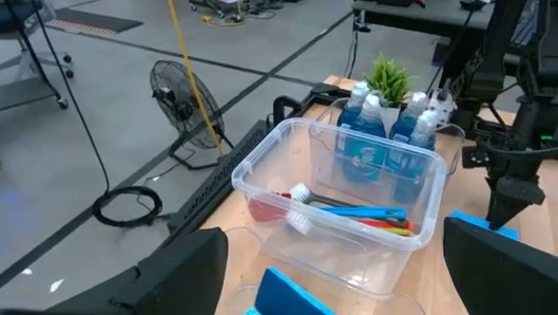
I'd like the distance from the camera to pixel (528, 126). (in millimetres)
Roughly 460 millimetres

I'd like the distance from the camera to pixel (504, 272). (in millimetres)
Roughly 73 millimetres

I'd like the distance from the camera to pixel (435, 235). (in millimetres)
Roughly 545 millimetres

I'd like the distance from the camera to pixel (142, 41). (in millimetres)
Roughly 3921 millimetres

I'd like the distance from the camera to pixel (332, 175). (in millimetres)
Roughly 617 millimetres

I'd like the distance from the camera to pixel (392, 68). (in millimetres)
Roughly 721 millimetres

